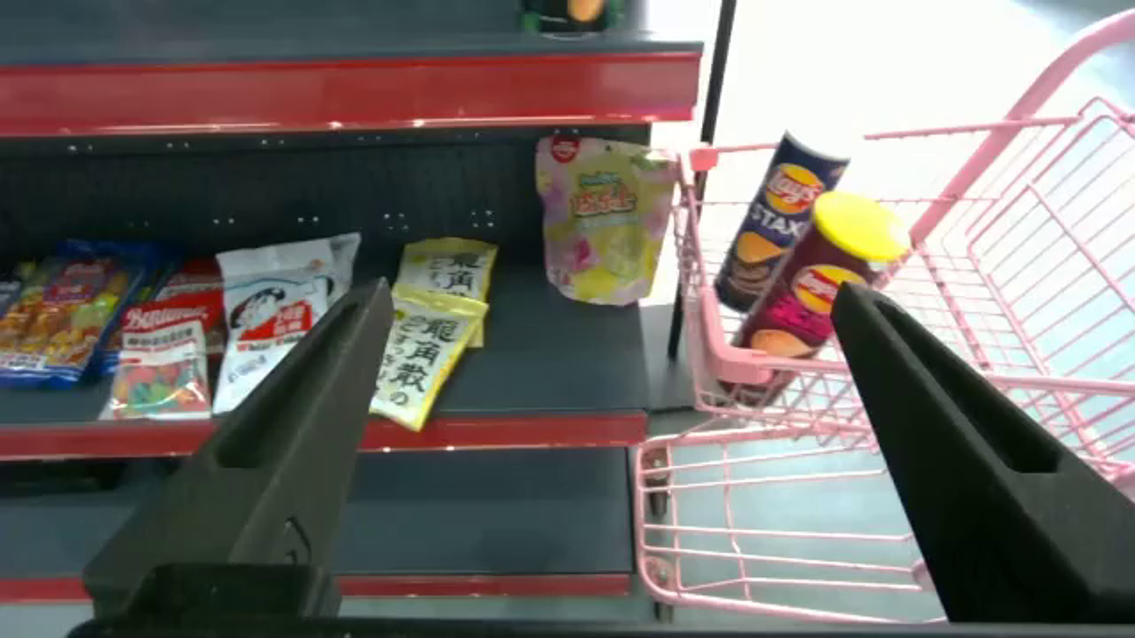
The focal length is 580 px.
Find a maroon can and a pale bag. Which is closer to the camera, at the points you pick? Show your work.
Maroon can: pixel (807, 284), depth: about 44.4 cm
Pale bag: pixel (603, 222), depth: about 71.3 cm
Compare the depths: 44.4 < 71.3
Answer: maroon can
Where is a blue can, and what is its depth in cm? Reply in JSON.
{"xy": [781, 204], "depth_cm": 53.2}
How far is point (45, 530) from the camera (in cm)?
99.0
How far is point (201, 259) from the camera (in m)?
0.849
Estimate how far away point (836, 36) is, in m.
2.651
